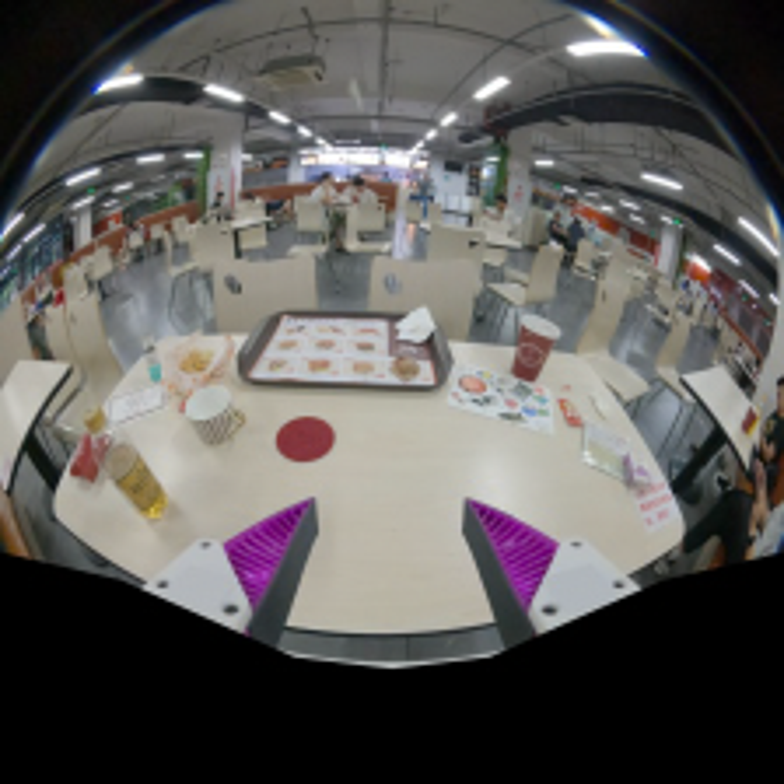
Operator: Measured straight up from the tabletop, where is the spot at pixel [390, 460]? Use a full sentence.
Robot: Measured up from the tabletop, the spot at pixel [390, 460] is at 0.0cm.
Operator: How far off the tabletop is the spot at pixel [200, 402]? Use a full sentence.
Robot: Measured up from the tabletop, the spot at pixel [200, 402] is at 5.5cm.
